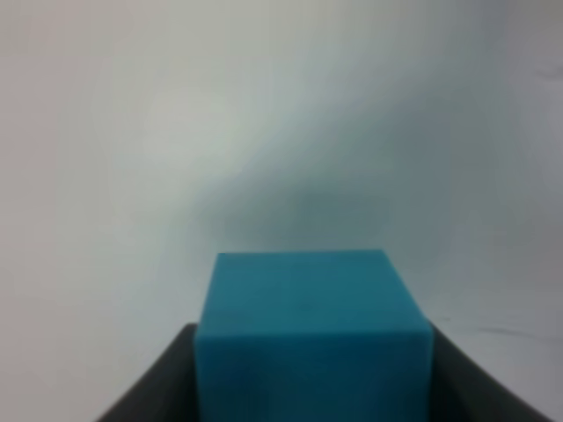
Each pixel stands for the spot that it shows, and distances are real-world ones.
Distance, the point at x=298, y=40 to the point at x=84, y=134? No need to be exact. Tell me briefly.
=> Roughly 77 millimeters in a straight line.
Distance of the point at x=298, y=40 from the lens? No need to be exact. Tell me briefly.
=> It's 168 millimeters away.
distance the point at x=544, y=278 and the point at x=416, y=109
No need to be exact. Tell me briefly.
=> Best guess: 72 millimeters.
What is the depth value of the point at x=84, y=134? No need to be exact. Tell me briefly.
=> It's roughly 179 millimeters from the lens.
In this picture, how far from the camera is the point at x=416, y=109? No need to be exact. Tell me briefly.
=> 172 millimeters, roughly.
How far away from the viewer does the point at x=361, y=216 sit? No need to be exact. Tell me briefly.
=> Approximately 181 millimeters.
What's the camera depth reading for the point at x=544, y=278? No need to be exact. Tell me briefly.
=> Somewhere near 182 millimeters.
